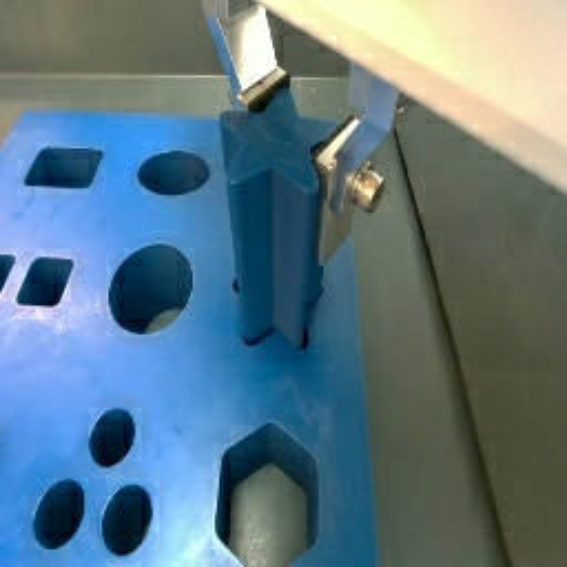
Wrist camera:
[request] The point at 344,47 — depth, in centimeters? Digits only.
[reply] 8.2
[request] Guess how far the point at 415,324 is from the lens. I need it in centimeters. Digits only.
[reply] 23.4
[request] Is the point at 193,401 located more distant from the camera compared to the point at 258,67? Return a boolean.
[reply] true
[request] Give the depth of the point at 311,530 relative to the camera. I need it in centimeters. Digits only.
[reply] 15.7
[request] Guess how far the point at 98,346 is from the lens. I need it in centimeters. Digits only.
[reply] 16.5
[request] Judging from the image, how far is the point at 98,346 from the point at 311,530, in centimeters? Digits only.
[reply] 11.9
[request] What's the depth of the point at 76,184 in this frame, in centimeters? Digits only.
[reply] 24.3
[request] How far off is the point at 344,47 from the point at 258,67, in centimeters? Digits only.
[reply] 5.3
